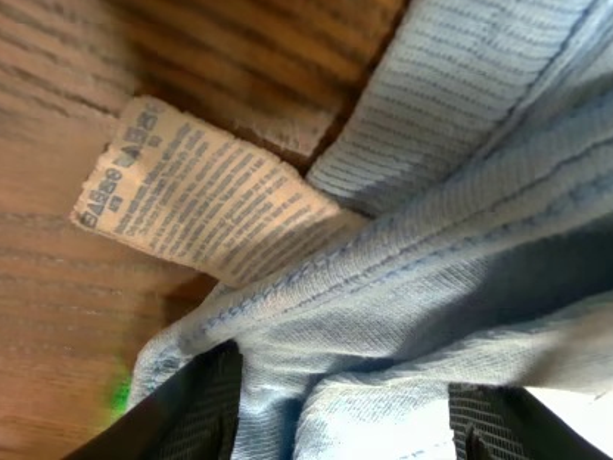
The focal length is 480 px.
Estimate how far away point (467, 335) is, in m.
0.078
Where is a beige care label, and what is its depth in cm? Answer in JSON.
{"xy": [193, 195], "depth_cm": 5.9}
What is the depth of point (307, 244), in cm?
6.6
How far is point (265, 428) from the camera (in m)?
0.105
